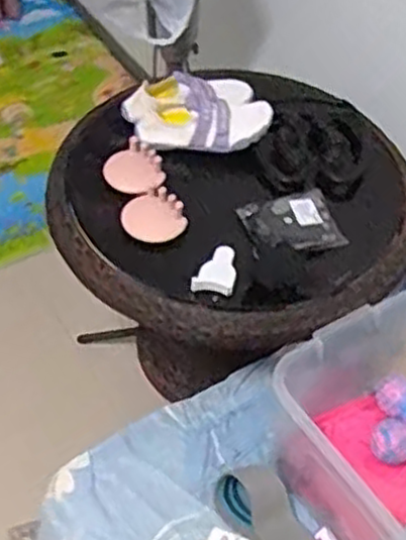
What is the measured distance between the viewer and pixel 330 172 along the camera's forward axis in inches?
50.13

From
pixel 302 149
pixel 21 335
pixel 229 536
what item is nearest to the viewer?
pixel 229 536

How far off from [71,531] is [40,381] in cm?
74.3

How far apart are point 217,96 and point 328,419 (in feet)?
1.906

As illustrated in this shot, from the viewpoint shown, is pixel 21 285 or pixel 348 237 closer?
pixel 348 237

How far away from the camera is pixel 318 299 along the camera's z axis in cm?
113.1

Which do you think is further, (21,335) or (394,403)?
(21,335)

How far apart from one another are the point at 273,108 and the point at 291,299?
1.260 feet

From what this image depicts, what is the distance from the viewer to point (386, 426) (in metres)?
1.155

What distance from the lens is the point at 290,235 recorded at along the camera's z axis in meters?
1.158

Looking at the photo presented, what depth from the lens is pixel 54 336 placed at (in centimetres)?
180.8

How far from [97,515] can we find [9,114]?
1376mm

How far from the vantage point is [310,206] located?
119.8 centimetres

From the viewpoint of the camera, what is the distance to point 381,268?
3.818ft

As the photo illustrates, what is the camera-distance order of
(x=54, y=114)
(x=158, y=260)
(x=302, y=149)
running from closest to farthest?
(x=158, y=260)
(x=302, y=149)
(x=54, y=114)

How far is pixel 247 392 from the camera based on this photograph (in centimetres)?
127.2

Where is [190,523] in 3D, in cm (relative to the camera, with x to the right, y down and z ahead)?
(-1.7, 36.6, 110.2)

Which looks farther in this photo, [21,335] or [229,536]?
[21,335]

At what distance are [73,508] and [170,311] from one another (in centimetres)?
31.9

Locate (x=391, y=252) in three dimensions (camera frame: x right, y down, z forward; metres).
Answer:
(0.297, -0.027, 1.172)

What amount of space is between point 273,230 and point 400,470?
428mm

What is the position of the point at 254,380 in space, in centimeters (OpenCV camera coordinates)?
(8.8, 18.8, 129.1)

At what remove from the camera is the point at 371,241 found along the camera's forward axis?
117.6cm
